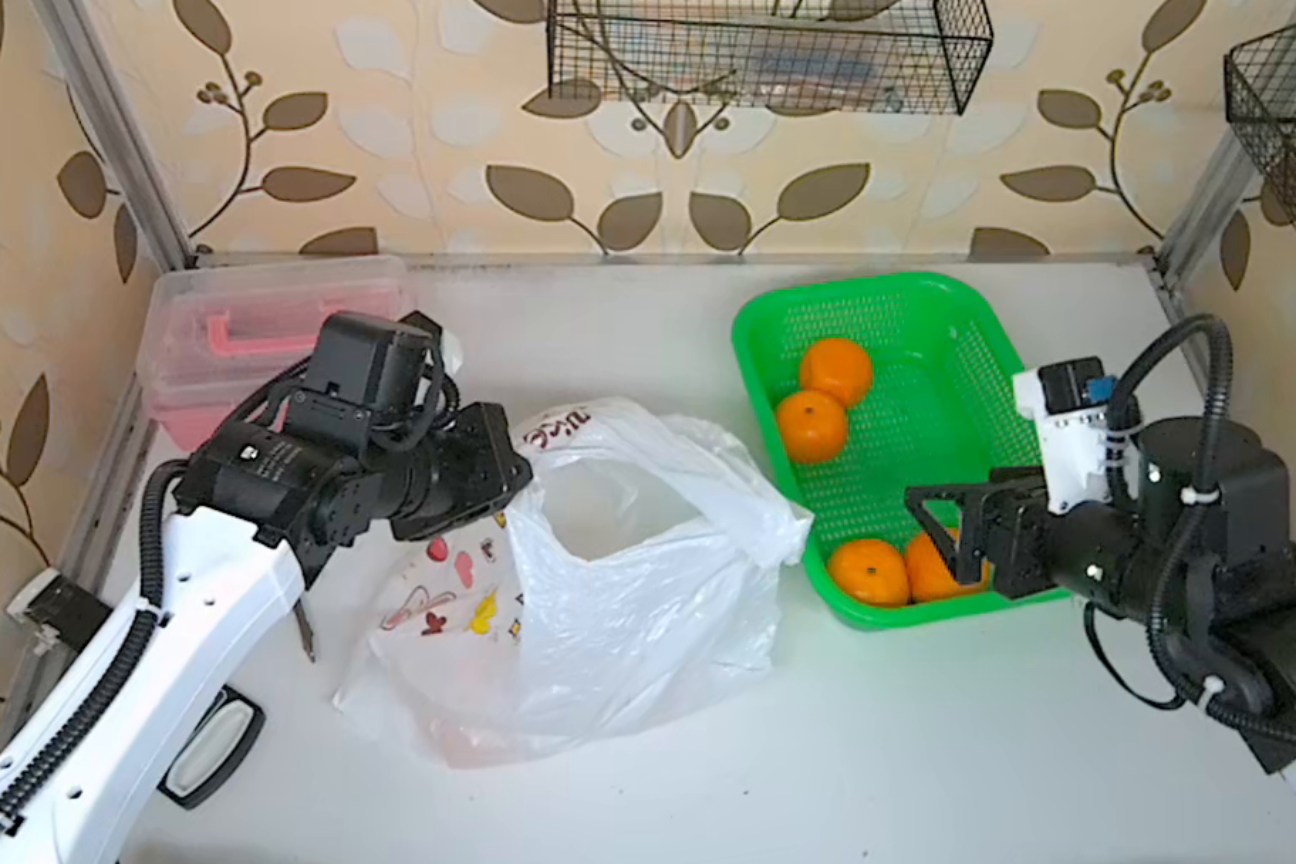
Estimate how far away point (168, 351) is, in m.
1.036
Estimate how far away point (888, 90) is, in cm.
88.9
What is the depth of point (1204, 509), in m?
0.532
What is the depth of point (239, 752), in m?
0.862
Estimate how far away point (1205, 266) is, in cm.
122.9
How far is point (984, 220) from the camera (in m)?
1.223
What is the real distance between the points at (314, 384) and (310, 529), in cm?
9.4
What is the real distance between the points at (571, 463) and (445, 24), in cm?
50.6
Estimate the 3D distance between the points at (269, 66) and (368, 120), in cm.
11.2
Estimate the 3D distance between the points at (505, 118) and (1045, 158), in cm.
58.7
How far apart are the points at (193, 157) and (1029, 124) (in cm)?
91.7
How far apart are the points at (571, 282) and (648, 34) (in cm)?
29.8
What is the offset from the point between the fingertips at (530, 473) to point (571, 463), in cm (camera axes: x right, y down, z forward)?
3.1, -0.8, -1.2
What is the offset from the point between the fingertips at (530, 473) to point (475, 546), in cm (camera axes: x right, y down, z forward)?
-4.9, 6.5, 6.4
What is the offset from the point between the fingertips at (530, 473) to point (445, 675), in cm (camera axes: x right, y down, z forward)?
-7.0, 16.2, 4.3
